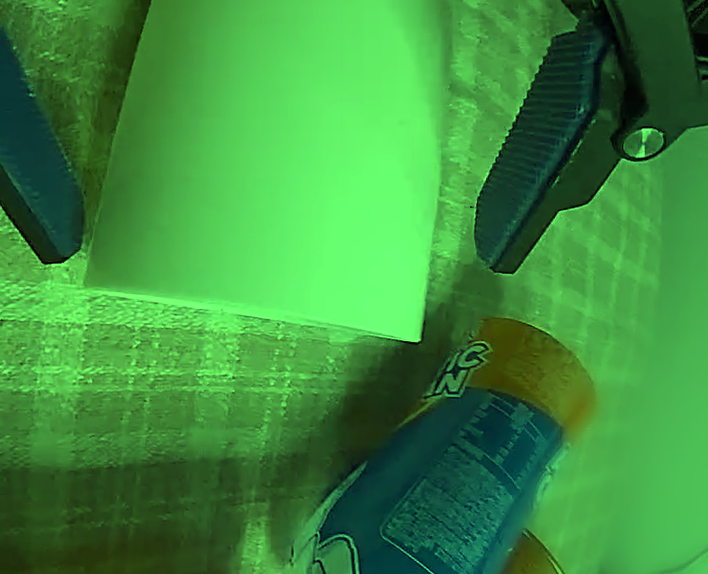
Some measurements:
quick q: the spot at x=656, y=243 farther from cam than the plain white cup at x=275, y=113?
yes
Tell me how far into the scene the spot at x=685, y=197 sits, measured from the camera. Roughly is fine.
about 50 centimetres
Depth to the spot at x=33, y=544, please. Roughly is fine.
about 13 centimetres
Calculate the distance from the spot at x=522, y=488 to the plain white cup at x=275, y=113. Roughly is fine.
about 14 centimetres
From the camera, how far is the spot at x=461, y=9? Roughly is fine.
about 23 centimetres
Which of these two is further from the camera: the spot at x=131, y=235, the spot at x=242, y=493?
the spot at x=242, y=493
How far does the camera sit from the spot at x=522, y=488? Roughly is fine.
about 18 centimetres
